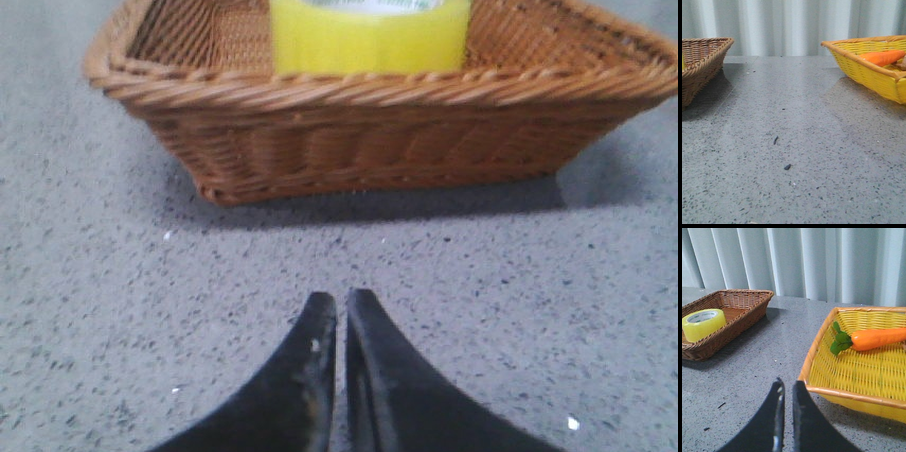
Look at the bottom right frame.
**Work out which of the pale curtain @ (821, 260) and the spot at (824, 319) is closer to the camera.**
the spot at (824, 319)

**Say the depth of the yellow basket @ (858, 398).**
28.5 centimeters

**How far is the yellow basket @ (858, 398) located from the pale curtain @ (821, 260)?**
56.5 centimeters

